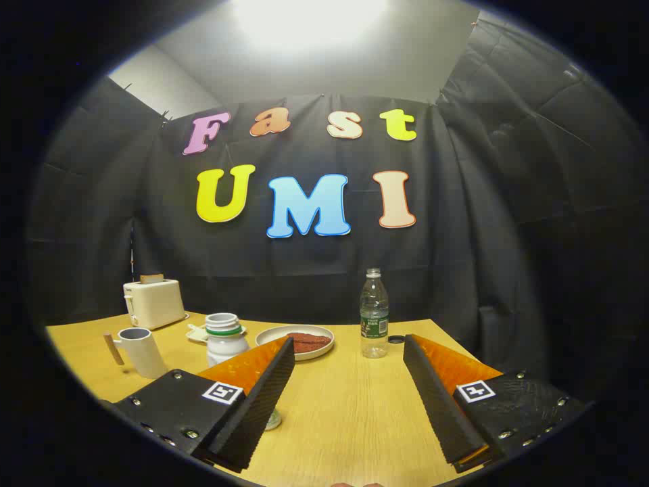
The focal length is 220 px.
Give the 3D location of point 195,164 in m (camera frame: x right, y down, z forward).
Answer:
(-0.700, -0.480, 0.966)

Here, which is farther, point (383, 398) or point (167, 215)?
point (167, 215)

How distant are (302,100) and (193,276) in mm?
1168

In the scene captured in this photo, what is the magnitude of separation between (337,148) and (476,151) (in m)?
0.673

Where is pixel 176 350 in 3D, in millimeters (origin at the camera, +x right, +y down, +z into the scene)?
(-385, 295, 398)

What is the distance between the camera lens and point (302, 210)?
2.900 feet

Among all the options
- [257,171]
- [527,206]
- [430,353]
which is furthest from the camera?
[257,171]

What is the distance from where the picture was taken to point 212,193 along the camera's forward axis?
3.056 feet

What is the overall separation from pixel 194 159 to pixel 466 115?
58.20 inches

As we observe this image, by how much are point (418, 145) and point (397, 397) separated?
1.103 meters

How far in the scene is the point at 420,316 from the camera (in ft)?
2.663

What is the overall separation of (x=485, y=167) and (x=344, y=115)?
2.441 feet

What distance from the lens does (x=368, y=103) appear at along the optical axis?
95.4cm

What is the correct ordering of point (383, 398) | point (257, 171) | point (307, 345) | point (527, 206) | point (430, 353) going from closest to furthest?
1. point (430, 353)
2. point (383, 398)
3. point (307, 345)
4. point (527, 206)
5. point (257, 171)

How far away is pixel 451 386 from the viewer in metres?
0.065

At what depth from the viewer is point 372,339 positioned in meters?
0.425

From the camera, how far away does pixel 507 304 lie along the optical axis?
61.9cm

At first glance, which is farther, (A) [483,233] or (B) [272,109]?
(B) [272,109]

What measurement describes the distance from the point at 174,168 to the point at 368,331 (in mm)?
1302

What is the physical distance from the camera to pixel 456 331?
0.739 metres

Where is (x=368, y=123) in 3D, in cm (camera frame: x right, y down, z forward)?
(19.8, -68.7, 93.5)

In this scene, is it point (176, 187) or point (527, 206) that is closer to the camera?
point (527, 206)

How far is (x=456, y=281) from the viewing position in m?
0.777
